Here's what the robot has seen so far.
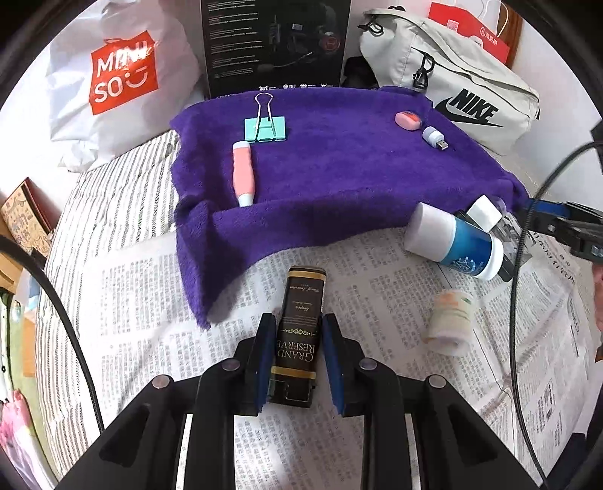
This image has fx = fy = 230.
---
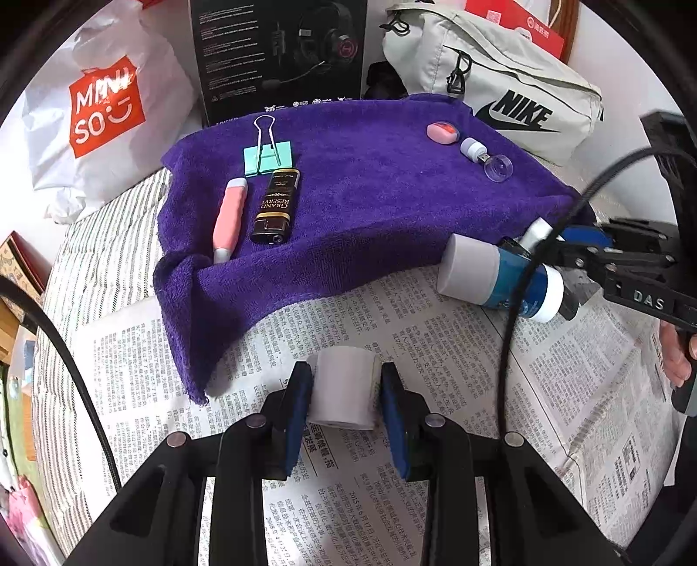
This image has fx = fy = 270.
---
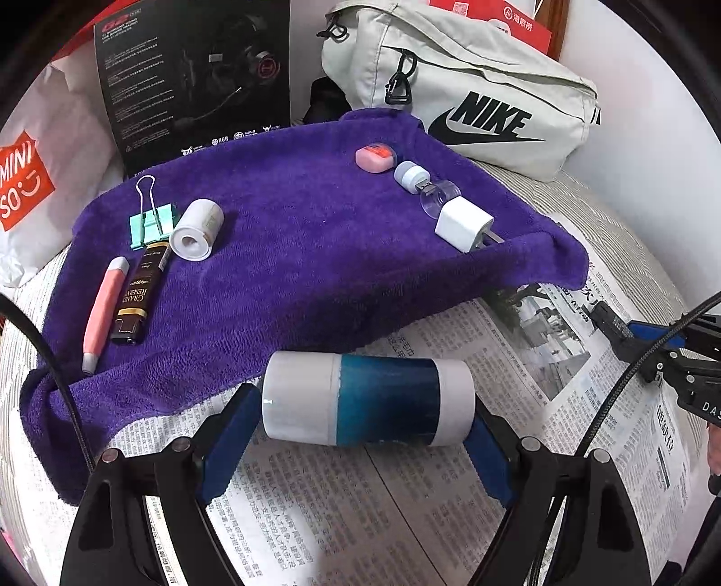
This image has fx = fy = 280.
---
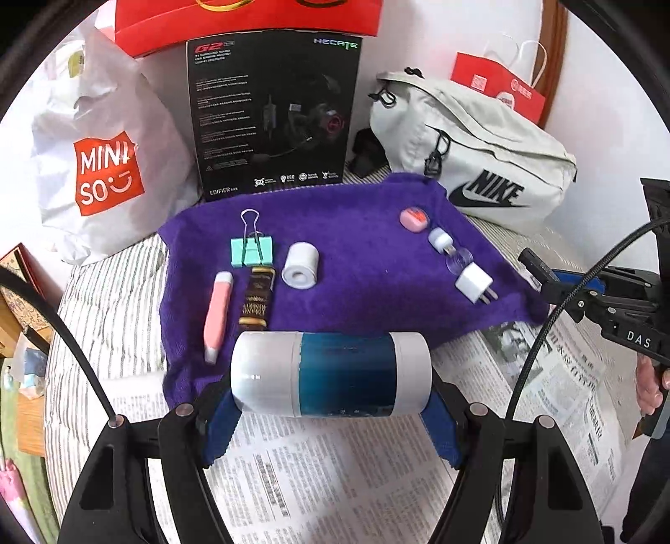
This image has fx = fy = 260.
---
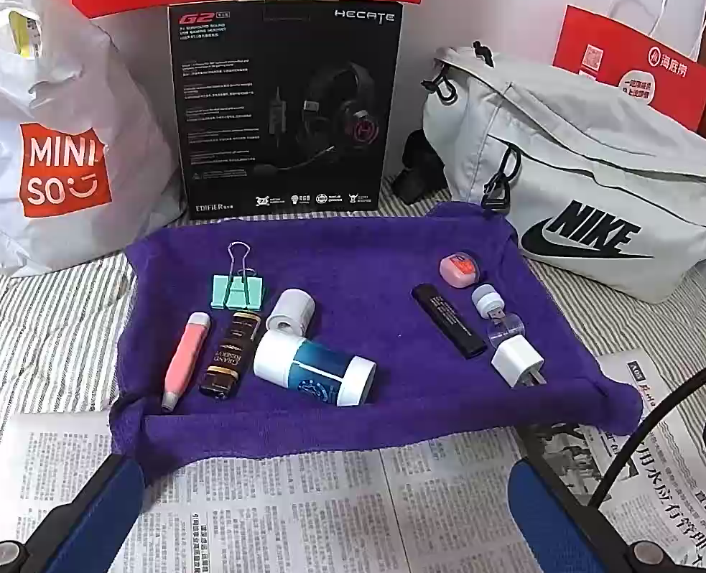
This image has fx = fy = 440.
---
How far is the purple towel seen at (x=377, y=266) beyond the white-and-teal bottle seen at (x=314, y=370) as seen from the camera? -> 136 millimetres
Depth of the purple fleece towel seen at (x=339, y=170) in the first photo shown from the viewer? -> 190 millimetres
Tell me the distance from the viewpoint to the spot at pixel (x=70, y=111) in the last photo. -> 261 millimetres
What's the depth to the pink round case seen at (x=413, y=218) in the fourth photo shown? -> 293 millimetres
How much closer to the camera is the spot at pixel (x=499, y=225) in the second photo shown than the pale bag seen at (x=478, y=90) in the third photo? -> 44 millimetres
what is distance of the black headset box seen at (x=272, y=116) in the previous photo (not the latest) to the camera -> 260 millimetres
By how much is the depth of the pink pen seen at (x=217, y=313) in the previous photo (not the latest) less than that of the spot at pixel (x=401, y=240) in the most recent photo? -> 224 millimetres
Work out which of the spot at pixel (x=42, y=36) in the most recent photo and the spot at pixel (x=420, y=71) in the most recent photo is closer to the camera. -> The spot at pixel (x=42, y=36) in the most recent photo
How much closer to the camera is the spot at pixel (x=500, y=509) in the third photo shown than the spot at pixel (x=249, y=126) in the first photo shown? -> 113 millimetres
